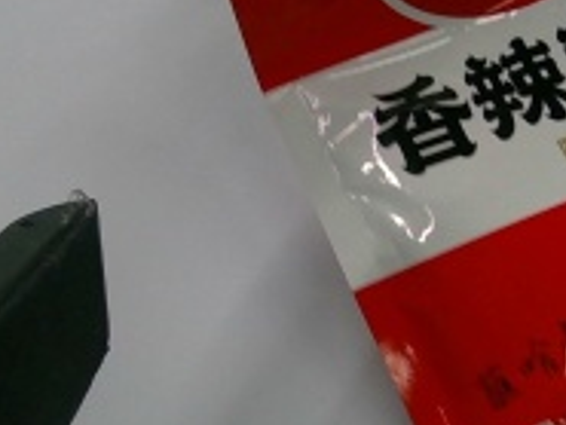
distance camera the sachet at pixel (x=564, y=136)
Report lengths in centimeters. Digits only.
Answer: 17.4
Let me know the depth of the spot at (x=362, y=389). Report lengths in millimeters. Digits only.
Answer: 184
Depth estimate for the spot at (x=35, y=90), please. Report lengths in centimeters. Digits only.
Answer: 26.6
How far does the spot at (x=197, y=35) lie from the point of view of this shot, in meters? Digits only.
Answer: 0.270
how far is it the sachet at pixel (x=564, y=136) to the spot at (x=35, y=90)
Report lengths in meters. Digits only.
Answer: 0.198
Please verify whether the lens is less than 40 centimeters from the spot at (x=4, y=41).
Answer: Yep.
